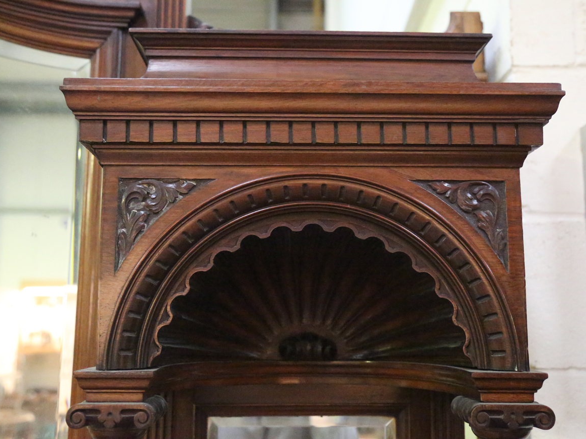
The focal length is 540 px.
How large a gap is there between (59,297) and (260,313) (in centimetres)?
39

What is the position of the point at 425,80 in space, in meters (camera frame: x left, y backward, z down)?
(-0.18, -0.73, -0.19)

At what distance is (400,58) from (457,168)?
0.18m

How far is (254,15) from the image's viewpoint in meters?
1.29

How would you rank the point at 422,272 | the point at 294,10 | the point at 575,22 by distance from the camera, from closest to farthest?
the point at 422,272 → the point at 575,22 → the point at 294,10

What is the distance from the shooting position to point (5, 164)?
3.55ft

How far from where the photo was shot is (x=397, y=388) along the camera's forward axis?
1.01 m

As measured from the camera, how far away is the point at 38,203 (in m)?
1.08

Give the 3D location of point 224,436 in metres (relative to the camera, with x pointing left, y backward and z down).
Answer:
(0.13, -1.01, 0.41)

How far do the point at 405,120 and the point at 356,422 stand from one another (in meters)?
0.61

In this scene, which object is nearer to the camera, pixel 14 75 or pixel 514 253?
pixel 514 253

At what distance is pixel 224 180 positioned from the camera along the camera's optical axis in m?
0.69

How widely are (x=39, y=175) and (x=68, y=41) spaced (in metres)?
0.28

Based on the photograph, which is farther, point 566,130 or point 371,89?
point 566,130

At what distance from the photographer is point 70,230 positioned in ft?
3.51

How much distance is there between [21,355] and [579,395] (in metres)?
1.00

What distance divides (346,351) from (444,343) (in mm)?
196

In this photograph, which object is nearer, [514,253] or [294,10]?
[514,253]

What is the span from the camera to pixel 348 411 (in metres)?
1.01

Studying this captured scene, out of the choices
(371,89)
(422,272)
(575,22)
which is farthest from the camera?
(575,22)

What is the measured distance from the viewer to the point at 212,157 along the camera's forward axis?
0.69m

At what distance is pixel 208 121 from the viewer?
2.23ft

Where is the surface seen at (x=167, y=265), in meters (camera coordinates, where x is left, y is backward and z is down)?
(0.16, -0.68, 0.06)
